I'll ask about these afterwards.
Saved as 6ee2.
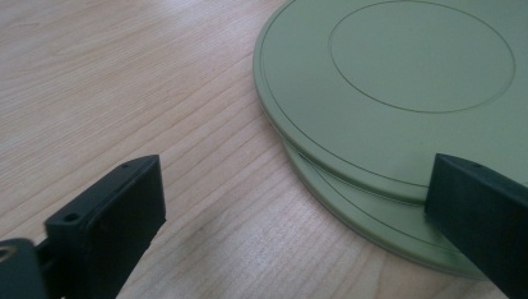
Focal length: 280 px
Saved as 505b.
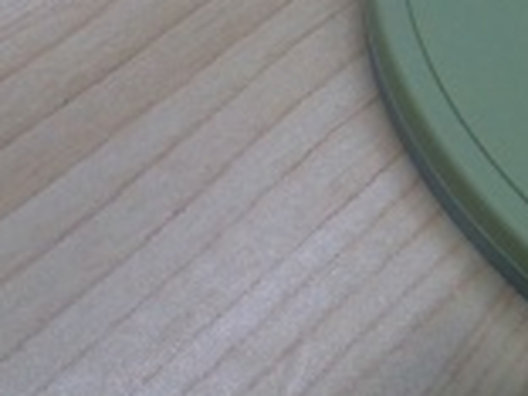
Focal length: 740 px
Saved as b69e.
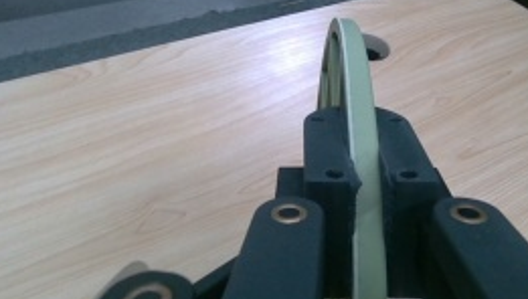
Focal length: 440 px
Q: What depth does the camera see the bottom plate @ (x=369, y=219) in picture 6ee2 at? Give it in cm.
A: Estimated at 10cm.
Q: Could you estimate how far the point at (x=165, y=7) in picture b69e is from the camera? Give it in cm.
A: Estimated at 155cm.
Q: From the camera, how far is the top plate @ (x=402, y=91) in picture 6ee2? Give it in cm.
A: Somewhere near 11cm.
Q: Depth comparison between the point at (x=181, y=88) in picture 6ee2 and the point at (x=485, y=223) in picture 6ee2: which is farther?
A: The point at (x=181, y=88) in picture 6ee2, by depth.
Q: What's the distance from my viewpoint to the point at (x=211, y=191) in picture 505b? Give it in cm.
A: That's 12cm.
